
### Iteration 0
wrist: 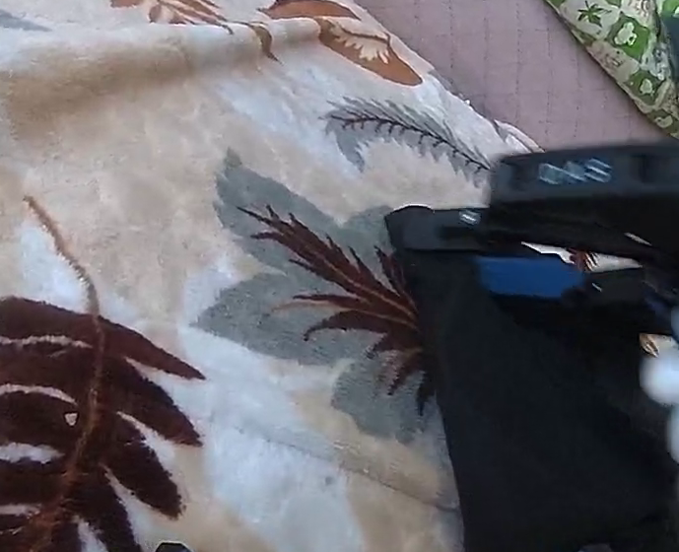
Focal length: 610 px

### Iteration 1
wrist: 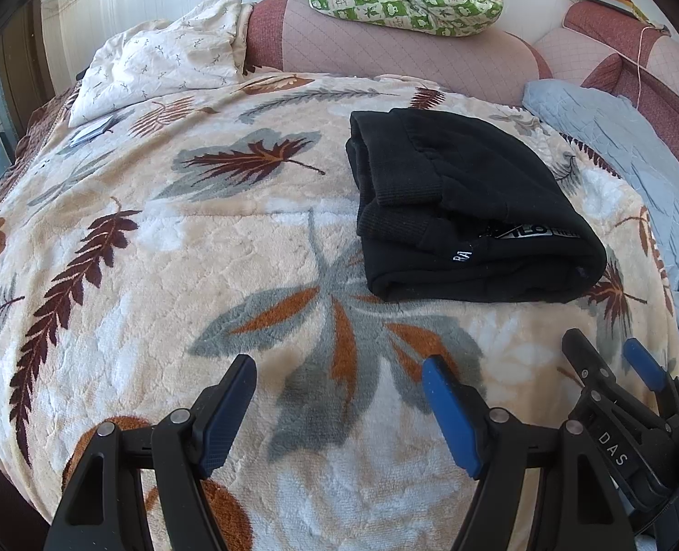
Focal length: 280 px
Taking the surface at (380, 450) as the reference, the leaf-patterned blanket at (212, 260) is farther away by 0.054 m.
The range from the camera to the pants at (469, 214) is 0.132 m.
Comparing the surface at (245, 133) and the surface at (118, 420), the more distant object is the surface at (245, 133).
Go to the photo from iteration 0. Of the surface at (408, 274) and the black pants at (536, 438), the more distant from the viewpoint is the surface at (408, 274).
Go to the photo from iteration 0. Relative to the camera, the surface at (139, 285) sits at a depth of 0.154 m.
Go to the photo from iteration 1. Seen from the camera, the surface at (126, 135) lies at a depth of 0.279 m.
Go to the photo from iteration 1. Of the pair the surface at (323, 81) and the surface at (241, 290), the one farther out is the surface at (323, 81).
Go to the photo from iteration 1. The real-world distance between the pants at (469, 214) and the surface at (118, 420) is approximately 0.214 m.
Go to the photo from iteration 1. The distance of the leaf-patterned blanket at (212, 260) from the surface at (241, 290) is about 0.031 m.
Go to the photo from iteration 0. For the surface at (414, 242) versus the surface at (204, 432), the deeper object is the surface at (414, 242).
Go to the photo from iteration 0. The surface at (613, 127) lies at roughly 0.611 m from the camera.
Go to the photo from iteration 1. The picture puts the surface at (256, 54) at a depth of 0.435 m.
